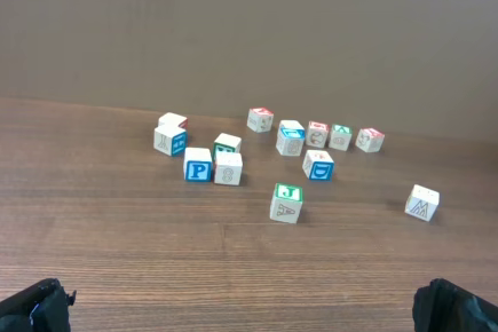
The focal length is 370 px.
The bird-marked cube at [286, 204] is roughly 0.031 m across.
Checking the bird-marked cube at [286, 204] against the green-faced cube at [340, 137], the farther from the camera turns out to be the green-faced cube.
